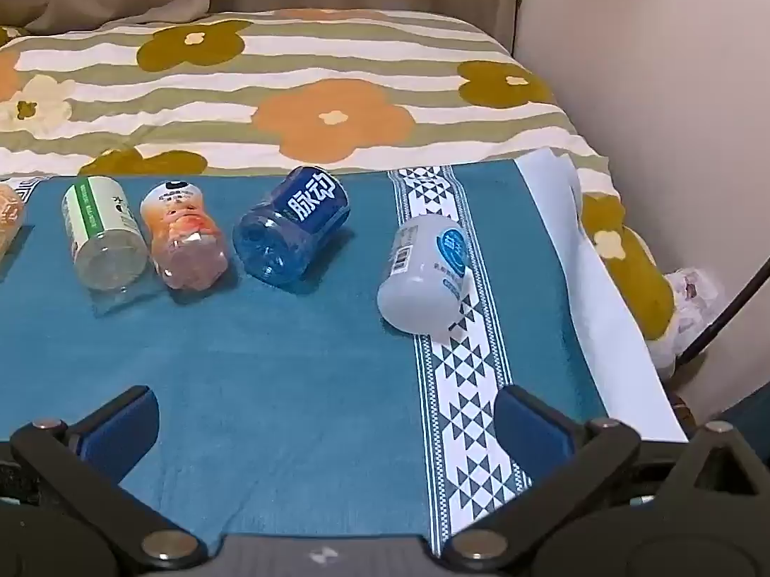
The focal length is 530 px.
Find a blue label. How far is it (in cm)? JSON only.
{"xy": [453, 248], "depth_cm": 37.6}
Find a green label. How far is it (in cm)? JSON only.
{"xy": [85, 194], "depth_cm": 41.2}
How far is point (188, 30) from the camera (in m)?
1.17
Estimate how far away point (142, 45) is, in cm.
114.5
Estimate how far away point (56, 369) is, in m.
0.36
